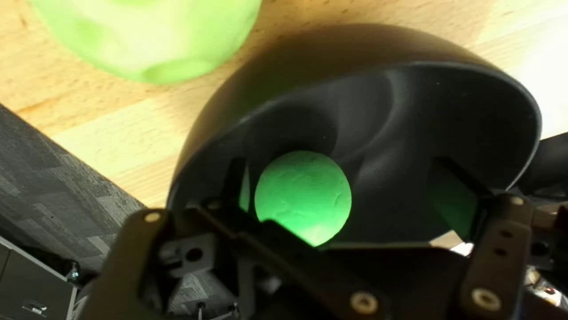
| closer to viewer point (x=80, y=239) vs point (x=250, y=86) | point (x=250, y=86) |
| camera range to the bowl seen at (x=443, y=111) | 0.171 meters |
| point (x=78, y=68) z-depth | 0.147 meters |
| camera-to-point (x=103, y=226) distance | 1.836 meters |
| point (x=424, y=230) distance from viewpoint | 0.202 meters |
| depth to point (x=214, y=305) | 3.125 meters |
